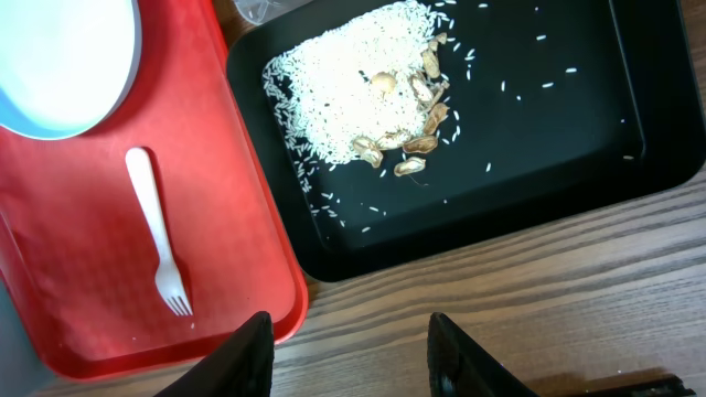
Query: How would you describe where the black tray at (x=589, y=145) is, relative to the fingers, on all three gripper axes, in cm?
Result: right 17.0 cm, up 0.0 cm, forward 17.6 cm
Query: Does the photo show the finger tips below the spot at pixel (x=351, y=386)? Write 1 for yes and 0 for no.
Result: 0
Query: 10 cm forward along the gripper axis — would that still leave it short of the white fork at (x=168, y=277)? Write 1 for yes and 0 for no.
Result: 1
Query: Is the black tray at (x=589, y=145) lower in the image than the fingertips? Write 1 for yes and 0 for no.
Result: 0
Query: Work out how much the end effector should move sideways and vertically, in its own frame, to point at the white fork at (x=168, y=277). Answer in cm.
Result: left 16.6 cm, down 12.9 cm
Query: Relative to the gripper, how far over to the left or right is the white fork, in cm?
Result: left 16.6 cm
